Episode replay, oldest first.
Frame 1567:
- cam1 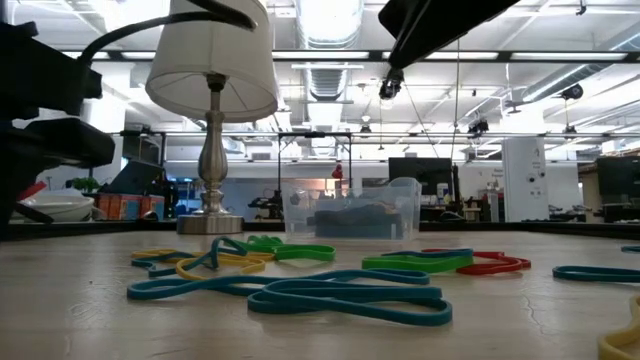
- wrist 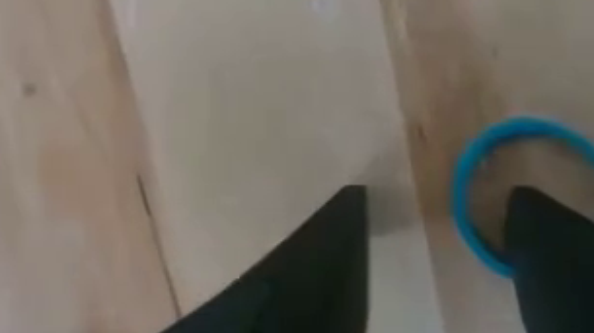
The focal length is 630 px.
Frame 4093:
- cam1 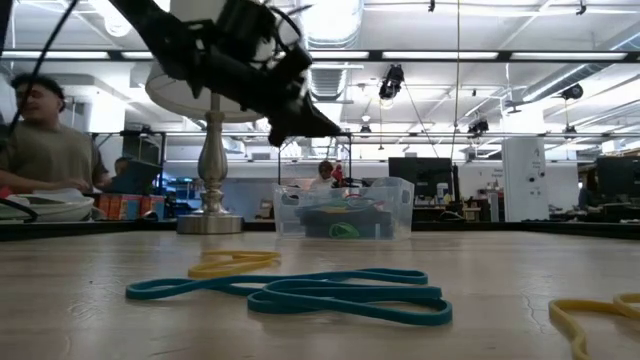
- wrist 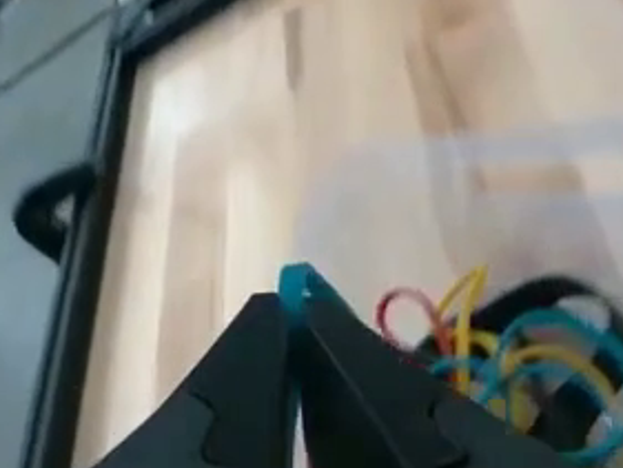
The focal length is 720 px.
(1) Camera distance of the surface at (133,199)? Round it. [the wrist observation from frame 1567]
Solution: About 11 cm
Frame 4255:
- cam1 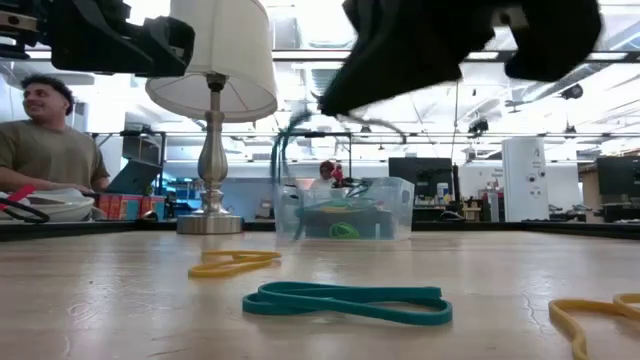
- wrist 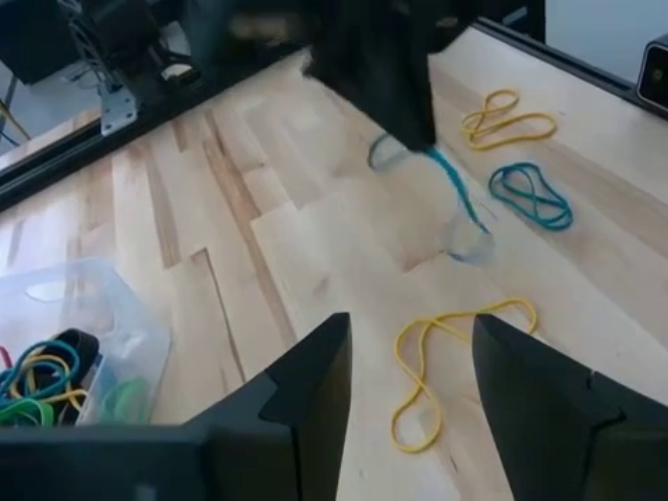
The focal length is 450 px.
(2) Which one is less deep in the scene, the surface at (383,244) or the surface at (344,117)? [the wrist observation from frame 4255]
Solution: The surface at (383,244)
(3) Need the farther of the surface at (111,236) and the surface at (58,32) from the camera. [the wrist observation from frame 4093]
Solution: The surface at (58,32)
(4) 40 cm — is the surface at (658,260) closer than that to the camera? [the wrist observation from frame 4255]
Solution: Yes
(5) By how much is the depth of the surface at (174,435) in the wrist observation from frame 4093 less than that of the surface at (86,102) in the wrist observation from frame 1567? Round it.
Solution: 4 cm
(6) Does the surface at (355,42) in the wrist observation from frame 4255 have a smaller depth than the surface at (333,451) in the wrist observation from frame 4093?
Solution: No
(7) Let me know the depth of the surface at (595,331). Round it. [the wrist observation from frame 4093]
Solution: About 21 cm
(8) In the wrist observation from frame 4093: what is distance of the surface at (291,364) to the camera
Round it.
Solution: About 9 cm
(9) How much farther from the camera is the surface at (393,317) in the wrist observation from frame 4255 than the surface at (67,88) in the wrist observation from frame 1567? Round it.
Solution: 20 cm
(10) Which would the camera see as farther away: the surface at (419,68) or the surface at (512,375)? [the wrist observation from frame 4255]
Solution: The surface at (419,68)
